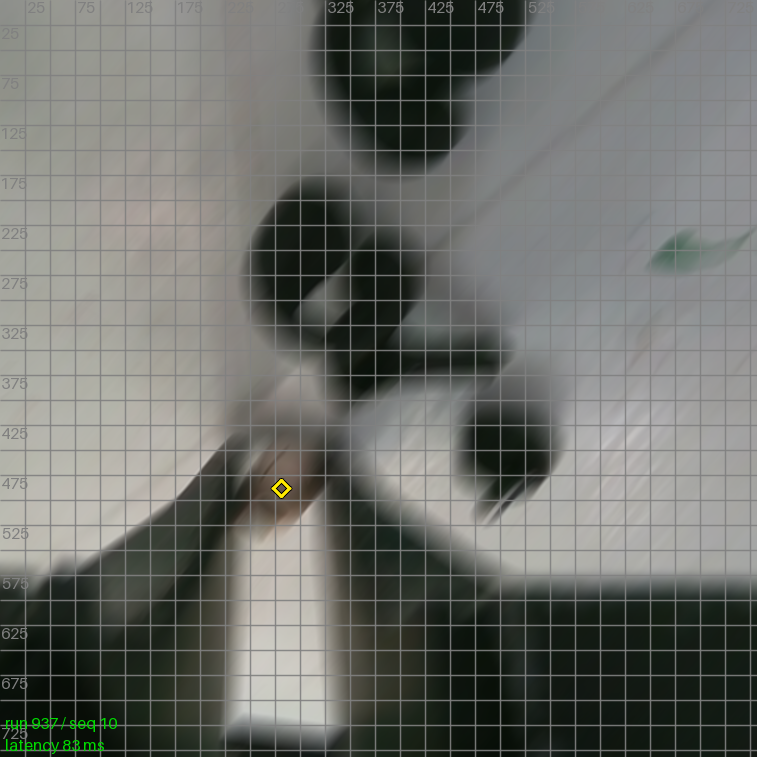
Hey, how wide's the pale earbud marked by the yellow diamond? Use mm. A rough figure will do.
Approximately 15mm
